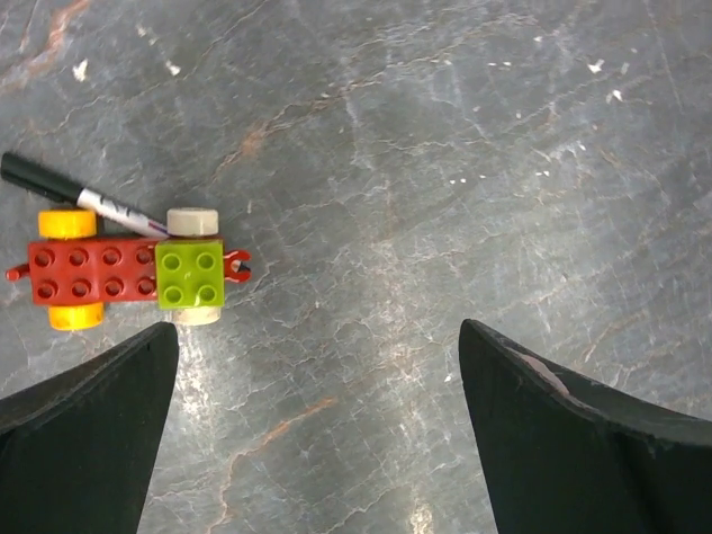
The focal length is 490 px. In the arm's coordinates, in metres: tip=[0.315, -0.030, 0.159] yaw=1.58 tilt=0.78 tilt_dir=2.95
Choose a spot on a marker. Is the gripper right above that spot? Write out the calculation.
Marker: pixel (21, 171)
Going straight down, the gripper lands at: (271, 273)
Offset right in the picture ≈ -0.129 m
Offset up in the picture ≈ 0.058 m
Picture right, in the arm's axes = (cos(yaw), sin(yaw)) = (cos(1.58), sin(1.58)) = (-0.009, 1.000)
Picture up, in the arm's axes = (-sin(yaw), cos(yaw)) = (-1.000, -0.009)
Move = offset right × picture right + offset up × picture up = -0.129 × (-0.009, 1.000) + 0.058 × (-1.000, -0.009) = (-0.057, -0.130) m
Goal = tip + move = (0.315, -0.030) + (-0.057, -0.130) = (0.258, -0.160) m
Length of the move = √((-0.057)² + (-0.130)²) = 0.142 m
Lined up (within 0.02 m)? 0.142 ≥ 0.02, so no
